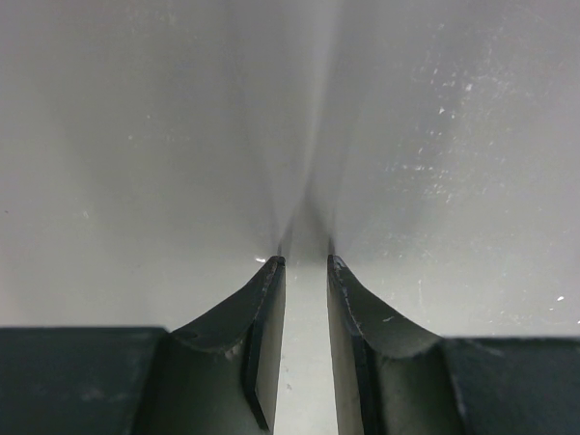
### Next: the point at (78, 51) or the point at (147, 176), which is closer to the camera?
It's the point at (78, 51).

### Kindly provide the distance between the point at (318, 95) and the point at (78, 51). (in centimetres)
I'd say 7.1 centimeters.

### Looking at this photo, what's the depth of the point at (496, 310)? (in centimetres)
Depth: 16.5 centimeters.

